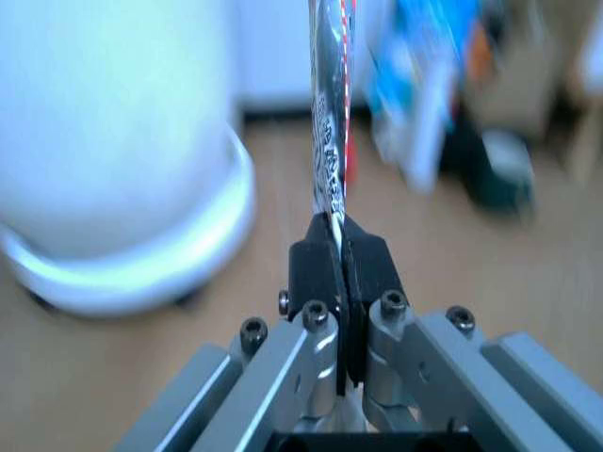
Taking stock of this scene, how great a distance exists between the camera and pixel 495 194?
23.76 inches

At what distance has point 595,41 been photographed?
55.4 centimetres

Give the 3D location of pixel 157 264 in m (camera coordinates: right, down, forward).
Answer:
(-0.192, 0.037, 0.414)

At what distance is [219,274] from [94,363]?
209 millimetres

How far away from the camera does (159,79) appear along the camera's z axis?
1.070 feet

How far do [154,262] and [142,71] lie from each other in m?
0.189

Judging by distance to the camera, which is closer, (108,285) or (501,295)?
(108,285)

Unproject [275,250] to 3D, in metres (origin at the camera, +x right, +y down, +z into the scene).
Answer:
(-0.044, 0.034, 0.592)

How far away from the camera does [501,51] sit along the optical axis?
0.713m

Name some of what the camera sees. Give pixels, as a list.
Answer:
- tube (330, 113)

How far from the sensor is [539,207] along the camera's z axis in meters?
0.676

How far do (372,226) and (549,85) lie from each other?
413 mm

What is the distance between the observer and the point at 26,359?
0.446 m

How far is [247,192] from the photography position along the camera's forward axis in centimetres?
52.1

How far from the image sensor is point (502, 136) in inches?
25.33

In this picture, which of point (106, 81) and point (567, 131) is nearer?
point (106, 81)

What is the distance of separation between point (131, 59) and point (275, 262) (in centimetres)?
34.5

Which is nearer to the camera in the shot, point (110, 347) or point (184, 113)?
point (184, 113)
